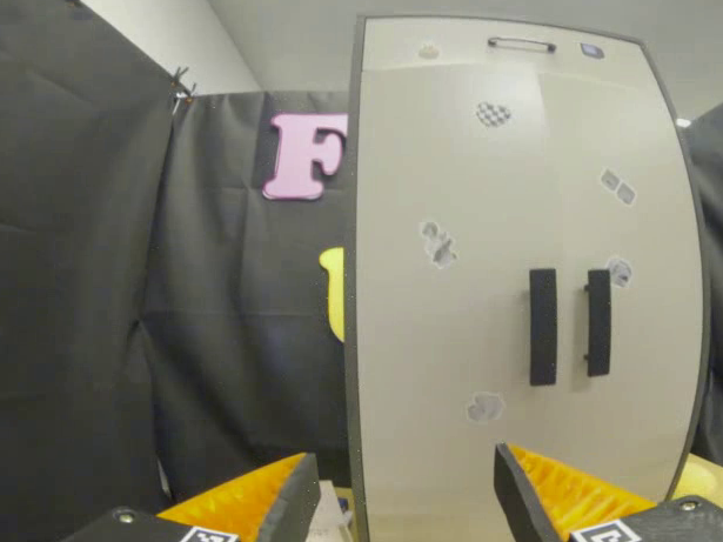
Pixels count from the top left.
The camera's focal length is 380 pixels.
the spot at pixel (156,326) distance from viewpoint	94.4 centimeters
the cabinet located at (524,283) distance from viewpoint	42.5 centimeters
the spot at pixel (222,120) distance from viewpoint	113.0 centimeters
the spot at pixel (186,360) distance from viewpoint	94.2 centimeters
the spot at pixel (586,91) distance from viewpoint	44.0 centimeters
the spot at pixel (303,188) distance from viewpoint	111.1 centimeters
